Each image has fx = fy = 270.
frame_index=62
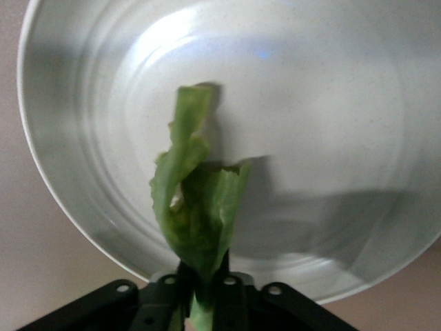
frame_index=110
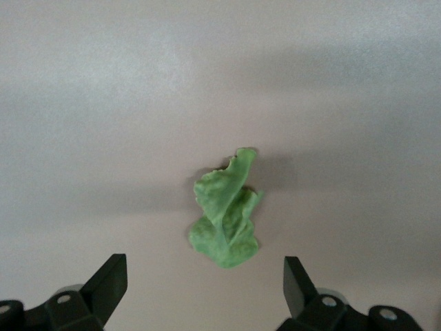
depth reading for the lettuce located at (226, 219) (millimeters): 249
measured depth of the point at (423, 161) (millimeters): 256
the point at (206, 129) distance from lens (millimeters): 251
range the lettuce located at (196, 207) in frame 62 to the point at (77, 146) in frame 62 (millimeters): 73
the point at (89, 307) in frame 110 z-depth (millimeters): 114
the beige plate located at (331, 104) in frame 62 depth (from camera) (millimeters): 114
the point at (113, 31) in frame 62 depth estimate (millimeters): 114
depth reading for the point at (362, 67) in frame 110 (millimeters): 229
